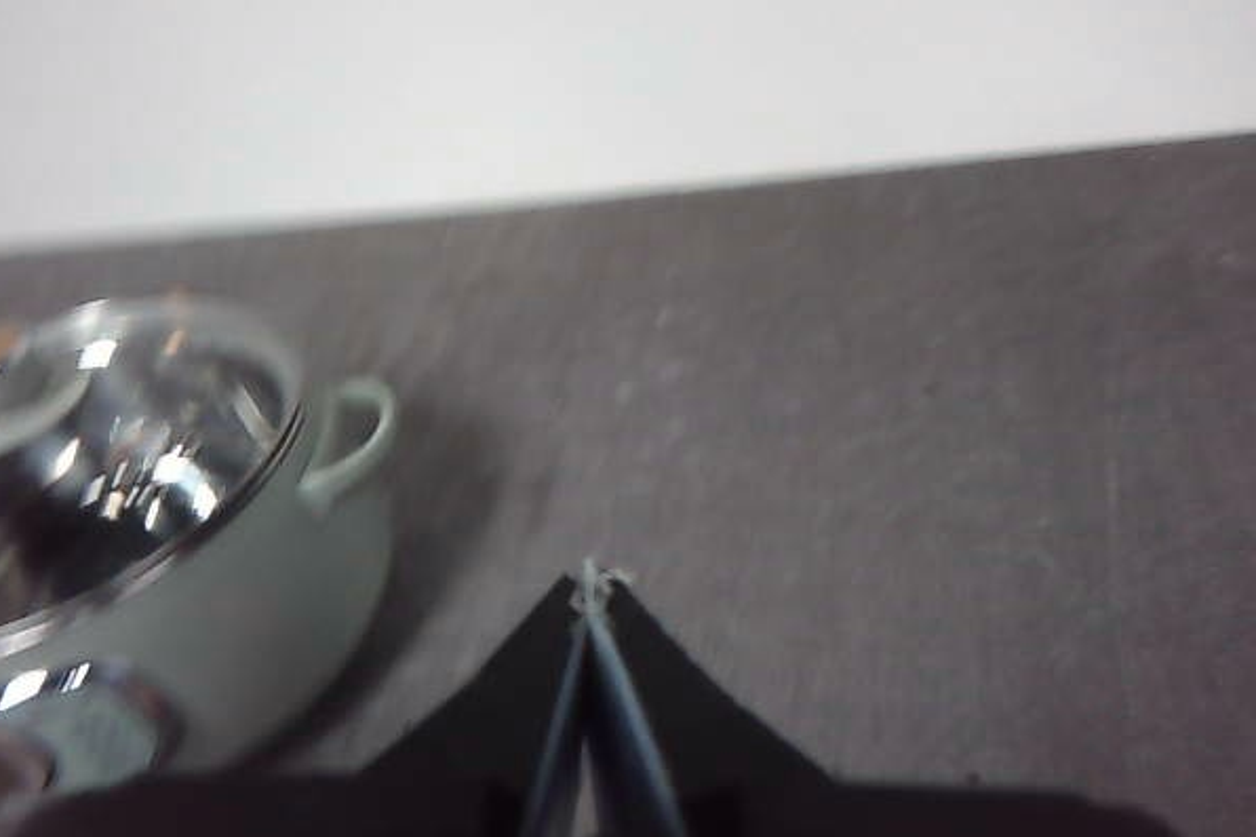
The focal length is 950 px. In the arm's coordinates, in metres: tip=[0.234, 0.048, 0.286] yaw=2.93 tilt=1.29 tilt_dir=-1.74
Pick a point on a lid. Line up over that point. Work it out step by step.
Lid: pixel (83, 441)
Spot straight below the gripper: below the picture
Error right in the picture ≈ -0.293 m
Error up in the picture ≈ 0.290 m
Picture right, in the arm's axes = (cos(yaw), sin(yaw)) = (cos(2.93), sin(2.93)) = (-0.978, 0.210)
Picture up, in the arm's axes = (-sin(yaw), cos(yaw)) = (-0.210, -0.978)
Move = error right × picture right + error up × picture up = -0.293 × (-0.978, 0.210) + 0.290 × (-0.210, -0.978) = (0.226, -0.345) m
New position = tip + move = (0.234, 0.048) + (0.226, -0.345) = (0.460, -0.297) m
Length of the move = √(0.226² + (-0.345)²) = 0.412 m
Lined up before moving (within 0.02 m)? 0.412 ≥ 0.02, so no
